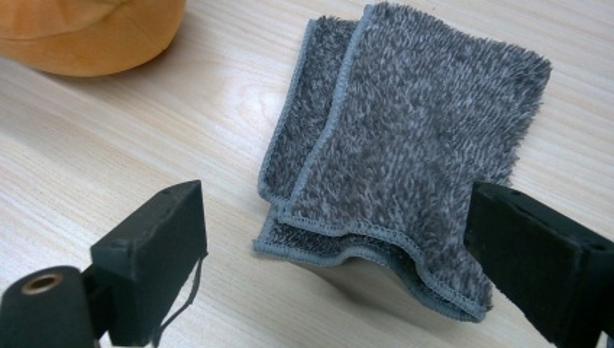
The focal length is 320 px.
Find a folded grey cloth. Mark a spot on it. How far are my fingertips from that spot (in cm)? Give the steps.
Where the fingertips would meet: at (331, 192), depth ≈ 11.2 cm
Folded grey cloth: at (404, 145), depth ≈ 13.9 cm
Ahead = object depth - fingertip depth = 13.9 - 11.2 = 2.7 cm
Right of the fingertips ≈ 3.4 cm
Down from the fingertips ≈ -1.9 cm
Total distance = sqrt(ahead^2 + right^2 + down^2) = sqrt(2.7^2 + 3.4^2 + (-1.9)^2) = 4.7 cm
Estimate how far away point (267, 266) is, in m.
0.158
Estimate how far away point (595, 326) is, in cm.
6.2
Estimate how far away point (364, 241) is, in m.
0.127
